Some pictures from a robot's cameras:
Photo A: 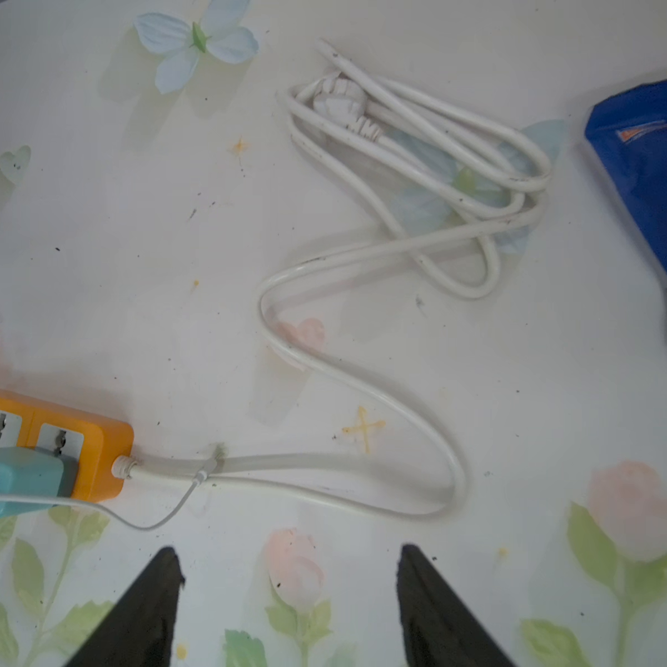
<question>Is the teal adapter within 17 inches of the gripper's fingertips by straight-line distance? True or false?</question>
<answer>true</answer>
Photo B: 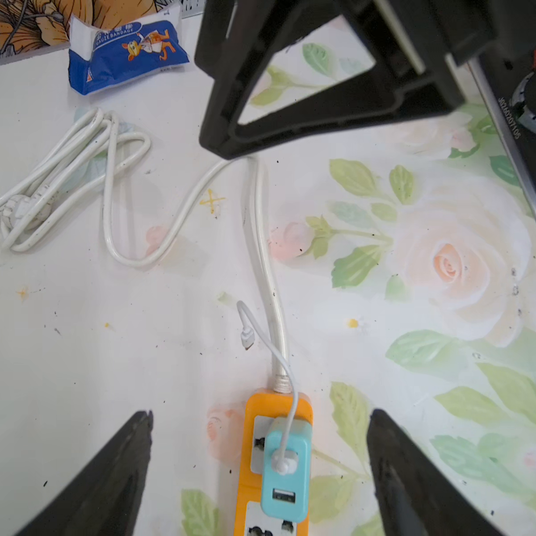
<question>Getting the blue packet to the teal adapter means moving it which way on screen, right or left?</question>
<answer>right</answer>
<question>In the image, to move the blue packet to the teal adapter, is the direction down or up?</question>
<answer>down</answer>
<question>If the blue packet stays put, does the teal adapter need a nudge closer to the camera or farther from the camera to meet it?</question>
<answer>farther</answer>
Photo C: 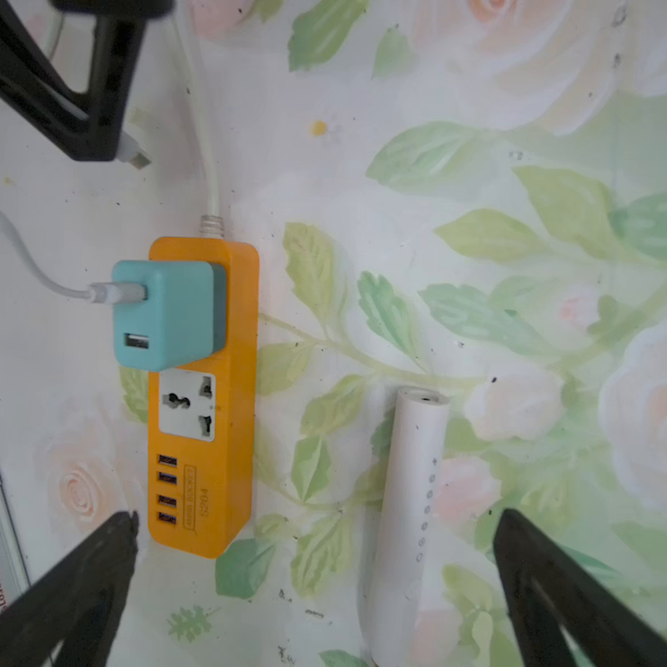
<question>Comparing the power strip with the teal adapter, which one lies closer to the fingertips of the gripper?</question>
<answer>the teal adapter</answer>
